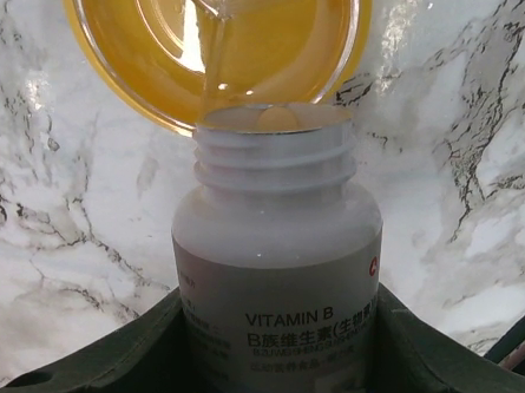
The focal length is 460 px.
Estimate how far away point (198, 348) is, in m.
0.11
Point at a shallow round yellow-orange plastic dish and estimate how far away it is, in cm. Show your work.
Location: (194, 26)
Edges: (76, 35), (366, 35)
Apparent size = 366 − 76 = 290 px
True size ≈ 7.3 cm
Depth = focal length × true size / apparent size = 460 × 7.3 / 290 = 11.6 cm
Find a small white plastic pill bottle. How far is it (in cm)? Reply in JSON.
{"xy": [277, 234], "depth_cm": 9.0}
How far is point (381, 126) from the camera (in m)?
0.15
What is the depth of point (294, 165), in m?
0.09
